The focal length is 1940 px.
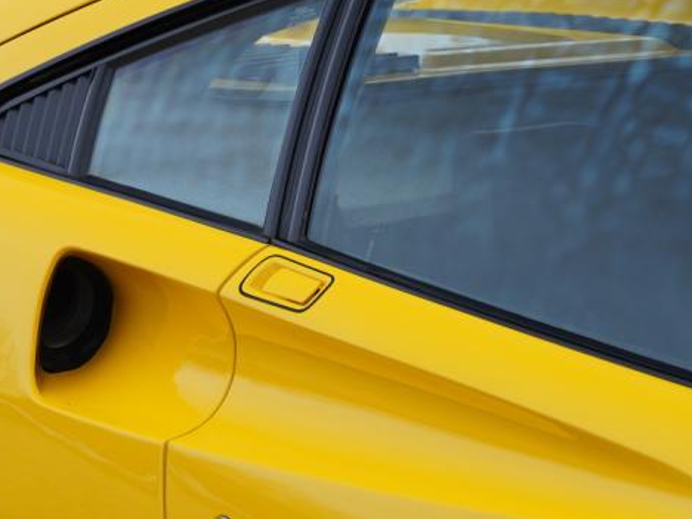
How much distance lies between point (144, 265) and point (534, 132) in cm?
51

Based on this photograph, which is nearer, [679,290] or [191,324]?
[679,290]

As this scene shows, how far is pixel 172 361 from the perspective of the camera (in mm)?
2293

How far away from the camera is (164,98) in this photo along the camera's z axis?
2.46m

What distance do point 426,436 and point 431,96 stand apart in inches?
16.8

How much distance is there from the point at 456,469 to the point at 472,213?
296 millimetres

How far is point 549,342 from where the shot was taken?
6.52 ft

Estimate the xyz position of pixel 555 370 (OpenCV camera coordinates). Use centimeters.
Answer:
(21, 11, 196)

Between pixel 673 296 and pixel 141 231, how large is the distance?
0.71 meters

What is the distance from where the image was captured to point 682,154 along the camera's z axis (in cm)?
201

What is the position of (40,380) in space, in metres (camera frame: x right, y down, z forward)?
(-0.38, 0.15, 2.38)

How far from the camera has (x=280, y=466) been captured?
6.91 ft

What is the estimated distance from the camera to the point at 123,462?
2252 millimetres

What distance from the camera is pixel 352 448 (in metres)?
2.08

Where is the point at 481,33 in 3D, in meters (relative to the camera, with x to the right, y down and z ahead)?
(0.15, -0.26, 2.25)

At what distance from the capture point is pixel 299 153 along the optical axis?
2278 mm

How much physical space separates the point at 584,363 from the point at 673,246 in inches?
5.8

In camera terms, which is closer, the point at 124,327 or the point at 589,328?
the point at 589,328

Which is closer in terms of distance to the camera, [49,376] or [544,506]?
[544,506]

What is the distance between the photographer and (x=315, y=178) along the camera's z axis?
88.9 inches

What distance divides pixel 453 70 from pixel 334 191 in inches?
7.6
